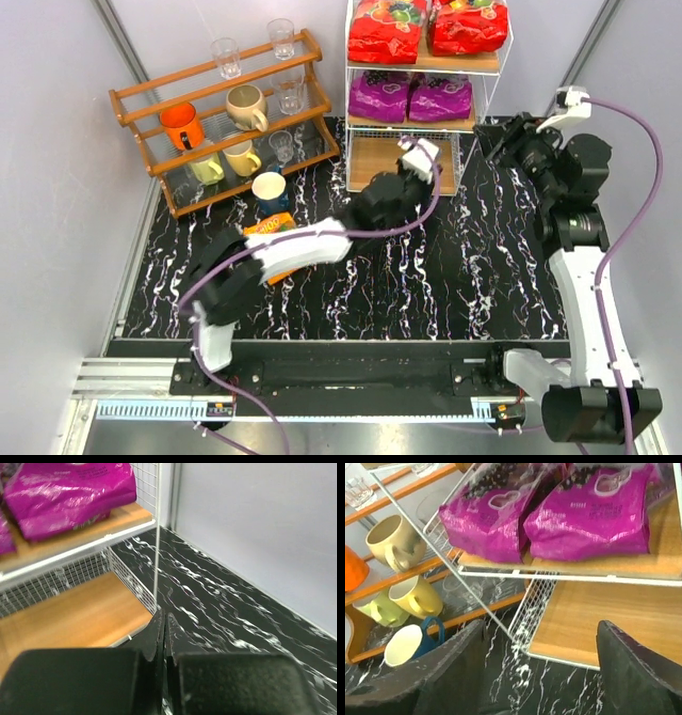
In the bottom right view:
Q: Left of the end effector or right of it, where's the purple bags seen at (598,511)?
A: Right
Q: How far to go forward till I'm level with the purple bags seen at (598,511) in millimetres? Roughly is fine.
A: 159 millimeters
